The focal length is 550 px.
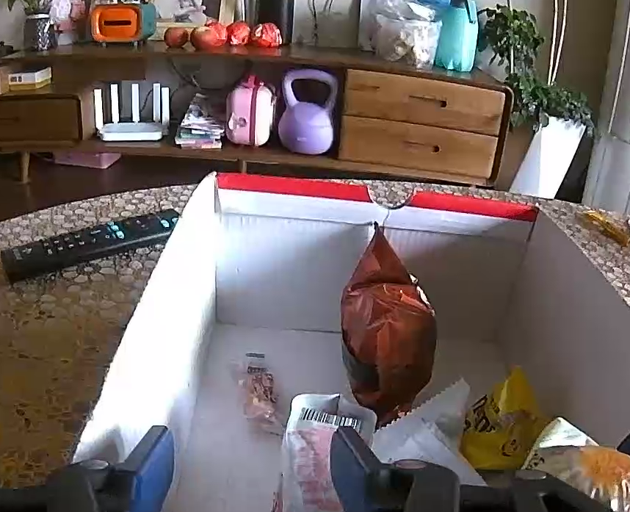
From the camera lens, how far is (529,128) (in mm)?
1581

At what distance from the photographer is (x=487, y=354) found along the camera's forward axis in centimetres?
36.0

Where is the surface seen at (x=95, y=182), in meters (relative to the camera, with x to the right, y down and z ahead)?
(-0.736, -0.261, 1.761)

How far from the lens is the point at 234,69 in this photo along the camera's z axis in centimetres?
170.9

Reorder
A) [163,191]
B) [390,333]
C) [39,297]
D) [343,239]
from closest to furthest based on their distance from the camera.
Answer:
1. [390,333]
2. [343,239]
3. [39,297]
4. [163,191]

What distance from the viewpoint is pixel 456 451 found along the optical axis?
239 millimetres

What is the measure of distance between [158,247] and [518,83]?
145.9 centimetres

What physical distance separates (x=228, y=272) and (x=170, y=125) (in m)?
1.55

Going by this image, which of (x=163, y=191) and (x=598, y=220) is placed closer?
(x=163, y=191)

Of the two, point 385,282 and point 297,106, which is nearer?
point 385,282

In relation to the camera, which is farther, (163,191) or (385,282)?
(163,191)

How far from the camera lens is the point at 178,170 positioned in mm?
1855

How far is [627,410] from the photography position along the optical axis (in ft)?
0.70

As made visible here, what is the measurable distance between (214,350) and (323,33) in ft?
5.55

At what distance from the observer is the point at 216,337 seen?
0.35 metres

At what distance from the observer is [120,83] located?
1.71 metres

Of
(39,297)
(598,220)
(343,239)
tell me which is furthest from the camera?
(598,220)

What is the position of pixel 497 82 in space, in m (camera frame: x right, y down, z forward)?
(0.568, -0.538, 1.584)

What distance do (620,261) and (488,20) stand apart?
1356 mm

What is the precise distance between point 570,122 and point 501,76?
26.6cm

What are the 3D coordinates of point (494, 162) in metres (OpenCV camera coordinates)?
(0.564, -0.297, 1.653)

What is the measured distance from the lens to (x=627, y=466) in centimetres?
13.3

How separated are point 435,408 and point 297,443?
9.7 centimetres
